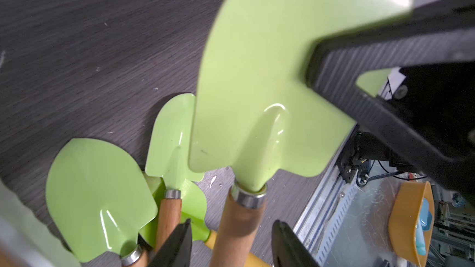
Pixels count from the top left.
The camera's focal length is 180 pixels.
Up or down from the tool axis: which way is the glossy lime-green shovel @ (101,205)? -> down
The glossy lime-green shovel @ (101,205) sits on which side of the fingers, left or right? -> left
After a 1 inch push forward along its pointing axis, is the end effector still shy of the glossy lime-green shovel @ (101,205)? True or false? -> true
